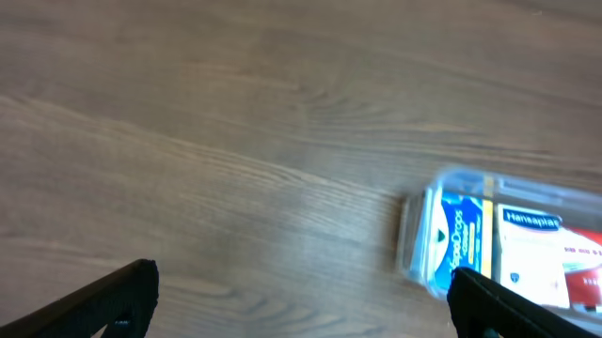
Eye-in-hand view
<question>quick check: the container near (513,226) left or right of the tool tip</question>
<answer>right</answer>
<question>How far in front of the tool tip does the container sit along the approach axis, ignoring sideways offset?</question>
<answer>220 mm</answer>
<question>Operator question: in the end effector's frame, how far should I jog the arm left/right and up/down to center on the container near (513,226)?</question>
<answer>248 mm to the right, 144 mm down</answer>
